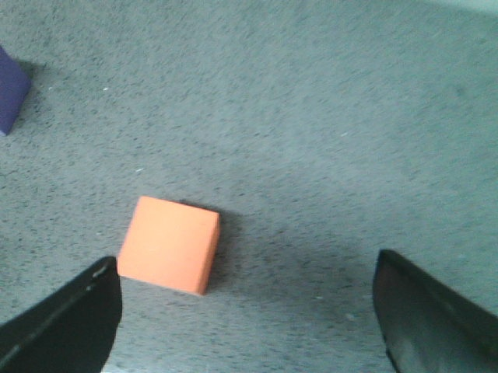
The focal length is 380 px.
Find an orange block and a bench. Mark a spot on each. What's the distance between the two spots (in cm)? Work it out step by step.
Orange block: at (169, 245), depth ≈ 27.9 cm
Bench: at (326, 139), depth ≈ 38.2 cm
Difference across the image ≈ 16.1 cm
Depth difference = 38.2 − 27.9 = 10.3 cm
Distance = √(difference across the image² + depth difference²) = √(16.1² + 10.3²) = 19.1 cm
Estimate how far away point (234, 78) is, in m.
0.399
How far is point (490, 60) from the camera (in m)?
0.426
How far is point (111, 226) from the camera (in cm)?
34.1
